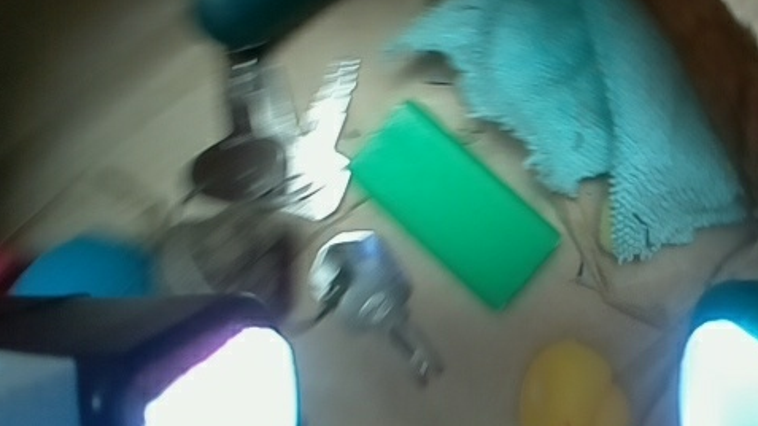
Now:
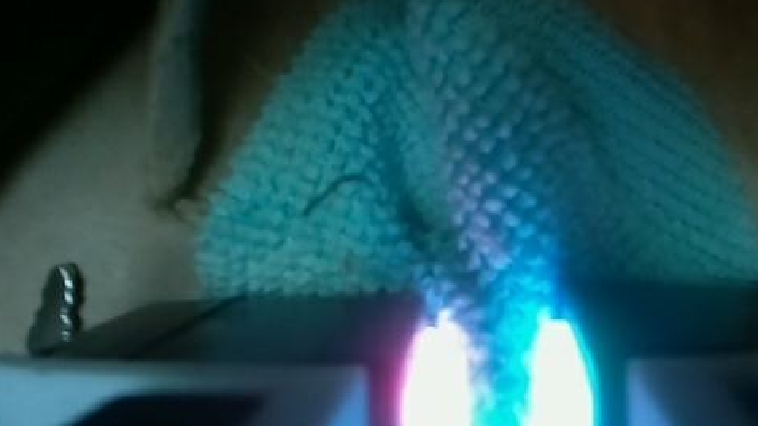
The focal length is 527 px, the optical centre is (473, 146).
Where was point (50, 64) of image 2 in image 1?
out of view
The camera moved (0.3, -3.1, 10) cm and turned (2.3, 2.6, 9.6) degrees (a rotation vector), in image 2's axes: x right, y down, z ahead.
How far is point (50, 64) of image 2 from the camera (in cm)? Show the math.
Match in image 1: out of view, so can't triangulate
Depth ≈ 6.2 cm
